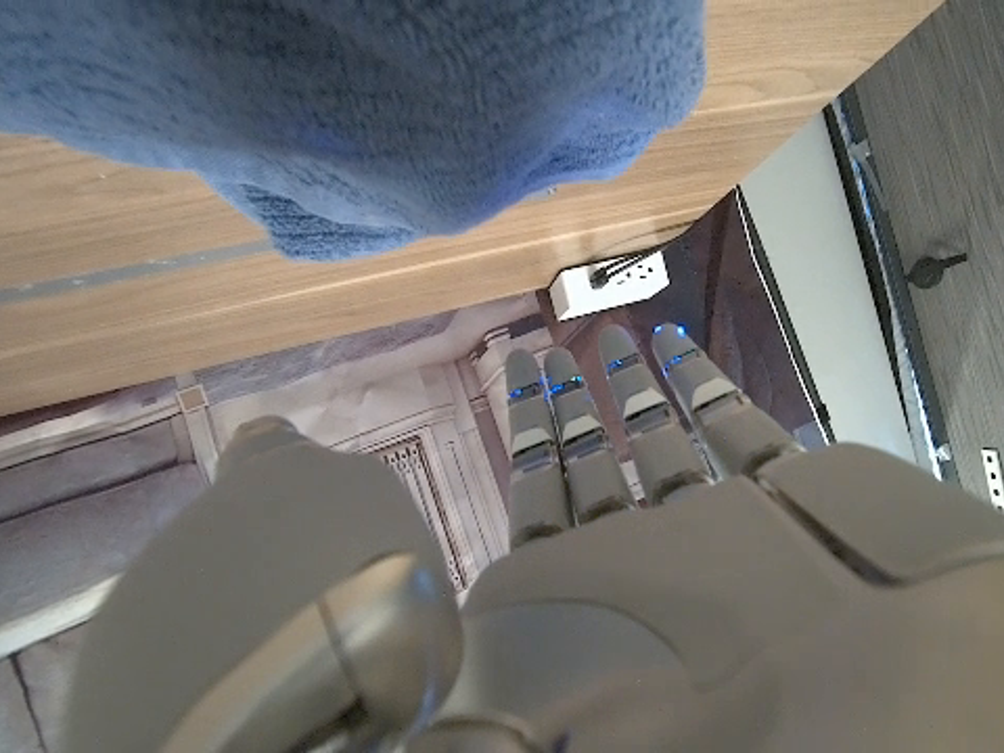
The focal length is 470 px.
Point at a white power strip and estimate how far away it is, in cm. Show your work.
Position in the image: (634, 285)
Edges: (551, 298), (666, 269)
Span in pixels = sqrt((666 - 551)^2 + (298 - 269)^2) = 119 px
Actual span: about 15.5 cm
Depth = focal length * actual span / span in pixels = 470 * 15.5 / 119 = 61.2 cm
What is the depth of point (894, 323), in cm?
159.6
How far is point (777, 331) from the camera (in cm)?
69.9
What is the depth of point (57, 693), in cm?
47.7
